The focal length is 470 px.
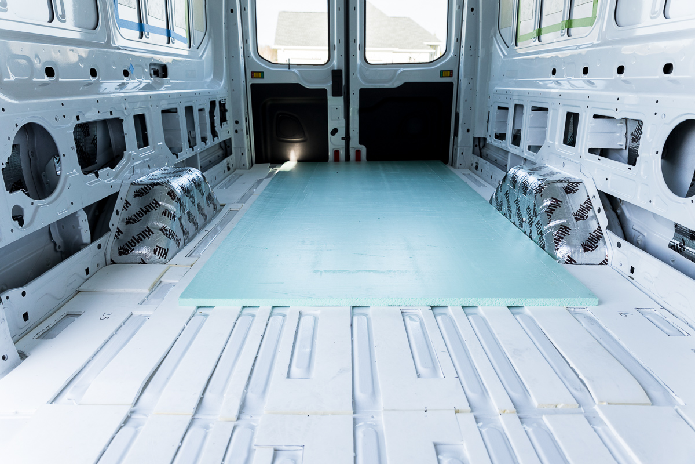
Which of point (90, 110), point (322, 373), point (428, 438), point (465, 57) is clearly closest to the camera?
point (428, 438)

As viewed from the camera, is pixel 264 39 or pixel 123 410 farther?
pixel 264 39

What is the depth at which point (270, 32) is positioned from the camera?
19.6 ft

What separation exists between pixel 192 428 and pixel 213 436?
0.31ft

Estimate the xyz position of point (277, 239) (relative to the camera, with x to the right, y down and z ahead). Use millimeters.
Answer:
(-500, 51, 3338)

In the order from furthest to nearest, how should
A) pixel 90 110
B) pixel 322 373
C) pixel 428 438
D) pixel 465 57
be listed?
pixel 465 57 > pixel 90 110 > pixel 322 373 > pixel 428 438

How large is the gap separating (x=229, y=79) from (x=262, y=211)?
104 inches

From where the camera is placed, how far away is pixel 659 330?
2.16 m

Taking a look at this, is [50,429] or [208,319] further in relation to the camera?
[208,319]

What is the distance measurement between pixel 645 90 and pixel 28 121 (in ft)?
10.5

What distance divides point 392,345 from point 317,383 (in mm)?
407

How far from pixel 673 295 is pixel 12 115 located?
325cm

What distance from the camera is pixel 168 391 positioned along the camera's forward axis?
176cm

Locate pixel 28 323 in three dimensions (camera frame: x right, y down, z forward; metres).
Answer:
(-1.47, 0.42, 2.17)

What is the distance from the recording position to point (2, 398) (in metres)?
1.73

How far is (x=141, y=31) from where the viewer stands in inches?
136

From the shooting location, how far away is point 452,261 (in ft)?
9.53

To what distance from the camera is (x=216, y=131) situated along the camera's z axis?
5348mm

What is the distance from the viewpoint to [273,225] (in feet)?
12.0

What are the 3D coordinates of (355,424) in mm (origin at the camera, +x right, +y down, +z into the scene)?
(27, 656, 1603)

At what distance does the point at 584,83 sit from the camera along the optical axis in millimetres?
3236

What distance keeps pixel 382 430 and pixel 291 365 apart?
51 centimetres

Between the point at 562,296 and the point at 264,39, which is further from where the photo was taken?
the point at 264,39
